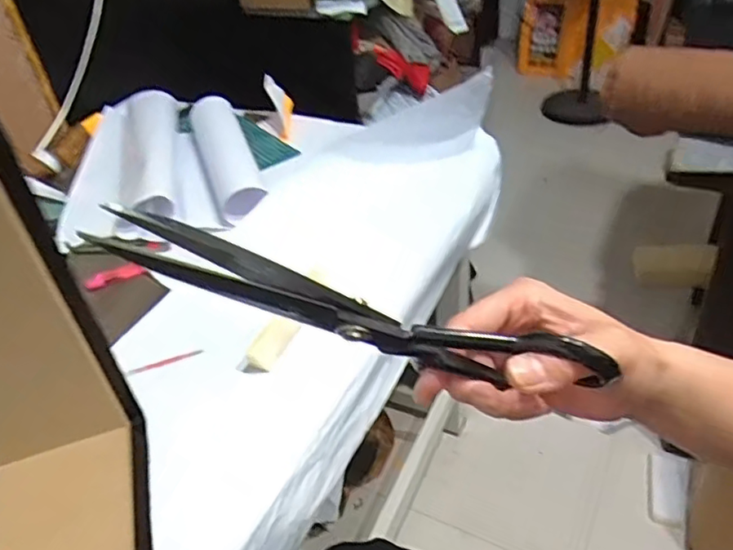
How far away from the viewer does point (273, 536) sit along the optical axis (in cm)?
52.8

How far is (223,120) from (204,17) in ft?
1.443

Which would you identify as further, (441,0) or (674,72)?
(441,0)

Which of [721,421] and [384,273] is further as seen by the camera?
[384,273]

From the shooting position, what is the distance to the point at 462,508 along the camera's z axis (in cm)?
127.0

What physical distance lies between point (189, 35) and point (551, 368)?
1.284 m

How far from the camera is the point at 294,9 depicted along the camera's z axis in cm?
140.7

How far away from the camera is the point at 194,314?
0.718 m

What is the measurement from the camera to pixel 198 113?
3.527 ft

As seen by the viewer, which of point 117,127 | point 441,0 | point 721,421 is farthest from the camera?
point 441,0

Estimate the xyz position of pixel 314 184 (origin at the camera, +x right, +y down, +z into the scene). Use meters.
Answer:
(-0.073, -0.128, 0.850)

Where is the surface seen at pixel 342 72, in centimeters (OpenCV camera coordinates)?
(-6.2, -52.1, 154.0)

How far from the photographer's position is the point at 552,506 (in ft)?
4.088

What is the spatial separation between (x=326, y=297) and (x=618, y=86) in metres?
0.877

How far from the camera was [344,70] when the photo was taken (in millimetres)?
1541

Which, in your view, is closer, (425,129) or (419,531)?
(425,129)

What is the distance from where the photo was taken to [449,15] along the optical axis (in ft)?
5.732

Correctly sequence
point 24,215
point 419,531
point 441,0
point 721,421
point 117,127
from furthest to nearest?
point 441,0, point 419,531, point 117,127, point 24,215, point 721,421

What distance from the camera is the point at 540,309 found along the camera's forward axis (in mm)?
317

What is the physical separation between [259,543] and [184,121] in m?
0.824

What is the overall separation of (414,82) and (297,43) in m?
0.473

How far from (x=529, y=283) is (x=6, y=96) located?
97.4 centimetres

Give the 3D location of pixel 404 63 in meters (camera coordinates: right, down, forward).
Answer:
(0.110, -0.616, 1.745)
